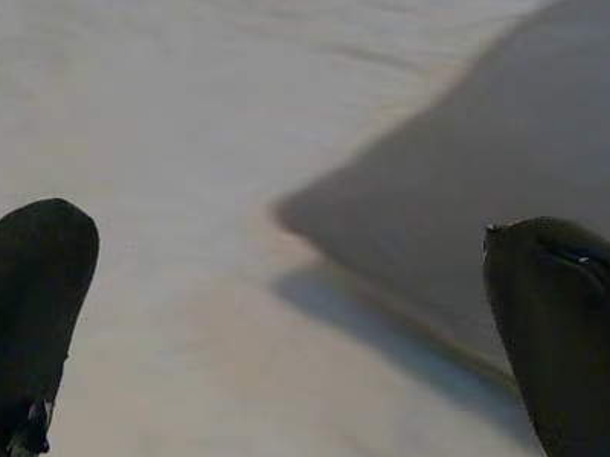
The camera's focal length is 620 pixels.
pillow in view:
Y
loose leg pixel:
loose leg not visible
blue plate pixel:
no blue plate in this image
